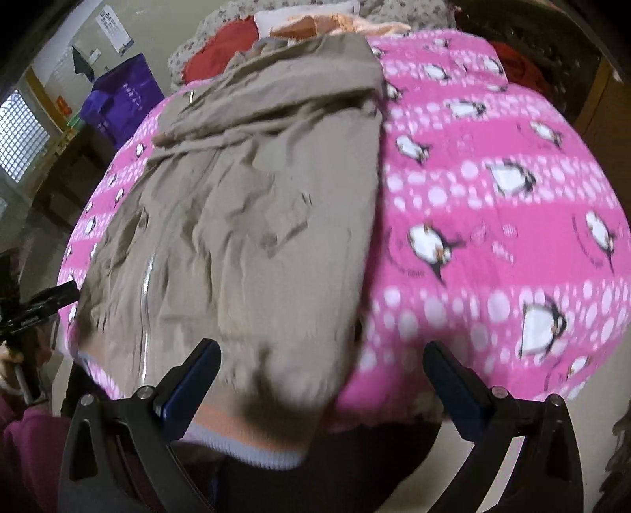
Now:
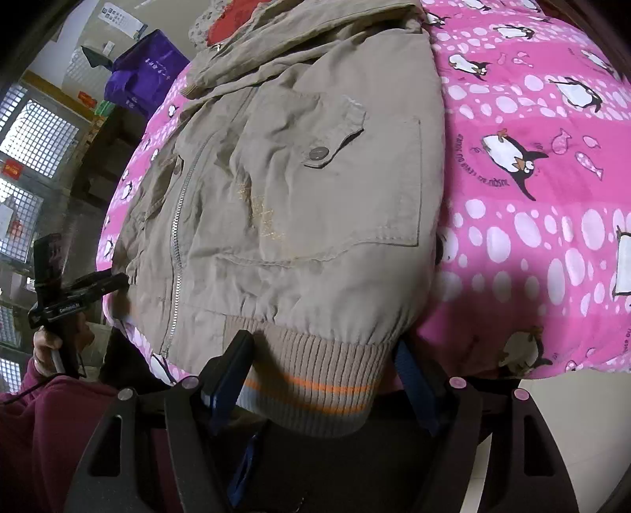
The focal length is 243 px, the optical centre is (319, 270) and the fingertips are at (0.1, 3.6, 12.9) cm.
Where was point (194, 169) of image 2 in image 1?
[162, 237]
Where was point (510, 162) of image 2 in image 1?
[431, 252]
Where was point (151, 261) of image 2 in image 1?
[122, 316]
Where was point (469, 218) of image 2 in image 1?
[385, 305]
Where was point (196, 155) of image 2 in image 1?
[164, 221]
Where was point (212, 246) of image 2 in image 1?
[178, 314]
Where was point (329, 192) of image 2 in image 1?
[275, 283]
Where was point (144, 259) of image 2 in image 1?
[116, 312]
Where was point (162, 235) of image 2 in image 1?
[133, 293]
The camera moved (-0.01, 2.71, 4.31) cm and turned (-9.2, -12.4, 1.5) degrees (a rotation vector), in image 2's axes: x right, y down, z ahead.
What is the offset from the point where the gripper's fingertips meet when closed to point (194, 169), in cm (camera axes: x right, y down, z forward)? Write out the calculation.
Match in image 1: (162, 237)
Lens distortion: too large to triangulate
Depth ≈ 18.7 cm
Right of the camera ≈ -11.5 cm
Down from the camera ≈ -9.2 cm
From the fingertips = (right, down, depth) − fingertips = (-11.5, -9.2, 18.7) − (0.1, 3.6, 12.9) = (-11.6, -12.8, 5.8) cm
Between the fingers? no
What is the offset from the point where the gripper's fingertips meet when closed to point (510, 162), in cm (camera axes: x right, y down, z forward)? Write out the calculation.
Match in image 1: (431, 252)
Lens distortion: too large to triangulate
Depth ≈ 11.0 cm
Right of the camera ≈ 12.5 cm
Down from the camera ≈ -7.0 cm
From the fingertips = (right, down, depth) − fingertips = (12.5, -7.0, 11.0) − (0.1, 3.6, 12.9) = (12.4, -10.6, -1.9) cm
Between the fingers? no
